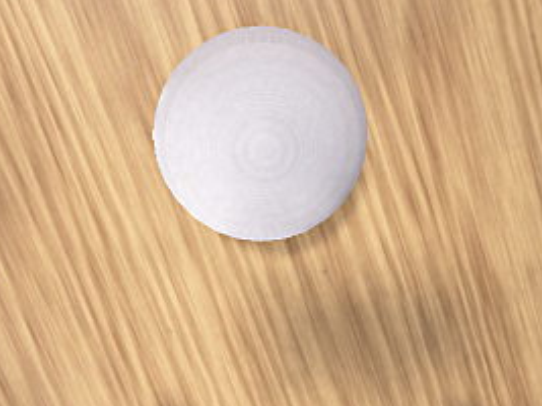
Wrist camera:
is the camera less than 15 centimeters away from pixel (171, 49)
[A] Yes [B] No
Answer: B
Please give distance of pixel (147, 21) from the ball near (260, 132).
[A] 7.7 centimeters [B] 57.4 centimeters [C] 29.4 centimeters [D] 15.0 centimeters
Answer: A
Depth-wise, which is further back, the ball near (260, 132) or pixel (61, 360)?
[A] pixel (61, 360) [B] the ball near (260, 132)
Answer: A
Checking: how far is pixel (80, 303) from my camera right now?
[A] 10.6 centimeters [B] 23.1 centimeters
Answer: B
